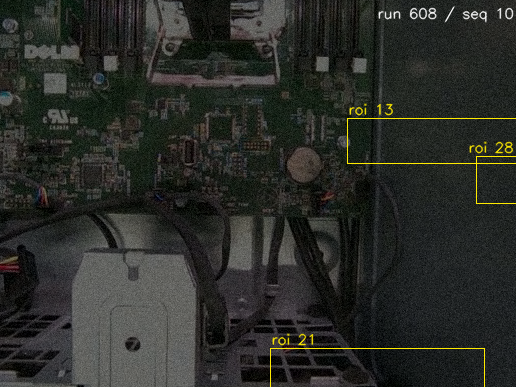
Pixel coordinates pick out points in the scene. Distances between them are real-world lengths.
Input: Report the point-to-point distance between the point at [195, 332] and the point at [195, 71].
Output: Approximately 14.6 cm.
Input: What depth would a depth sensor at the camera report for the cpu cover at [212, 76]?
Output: Approximately 23.2 cm.
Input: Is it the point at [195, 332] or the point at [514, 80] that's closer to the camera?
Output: The point at [514, 80].
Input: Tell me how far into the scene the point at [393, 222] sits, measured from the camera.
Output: Approximately 21.2 cm.
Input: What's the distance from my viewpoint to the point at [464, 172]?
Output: Approximately 14.7 cm.
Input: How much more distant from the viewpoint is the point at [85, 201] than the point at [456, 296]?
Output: Approximately 8.0 cm.
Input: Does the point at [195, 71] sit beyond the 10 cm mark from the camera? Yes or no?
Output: Yes.
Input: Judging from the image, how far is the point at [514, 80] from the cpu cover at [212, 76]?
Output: Approximately 15.4 cm.
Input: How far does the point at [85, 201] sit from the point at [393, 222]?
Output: Approximately 17.2 cm.
